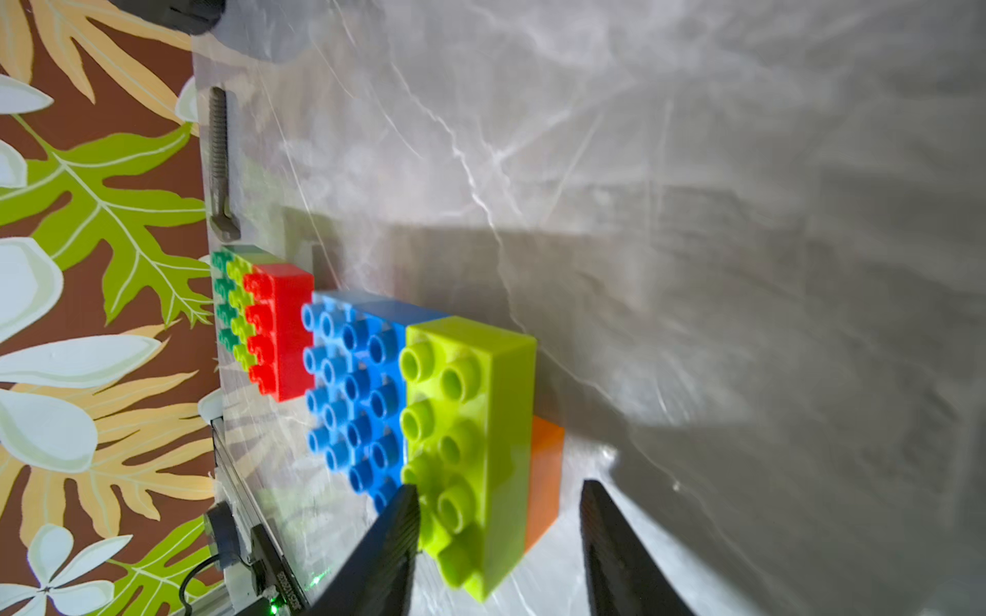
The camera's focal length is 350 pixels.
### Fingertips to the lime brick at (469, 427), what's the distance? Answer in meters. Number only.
0.027

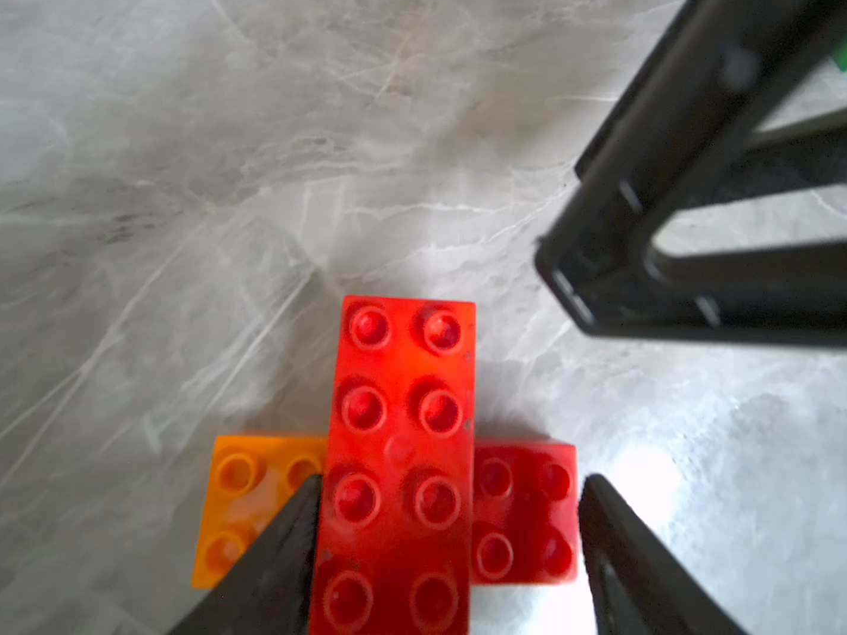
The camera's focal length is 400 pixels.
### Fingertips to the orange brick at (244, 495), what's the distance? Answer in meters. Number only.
0.053

